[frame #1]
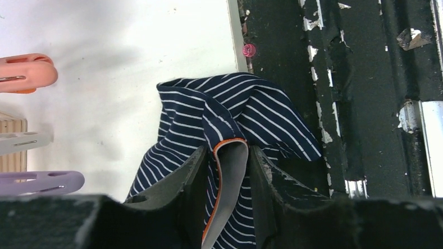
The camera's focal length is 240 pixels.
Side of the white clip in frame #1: left.
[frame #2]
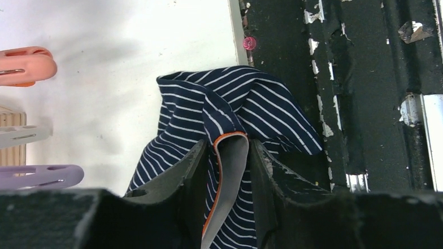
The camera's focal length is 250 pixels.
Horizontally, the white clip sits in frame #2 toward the left.
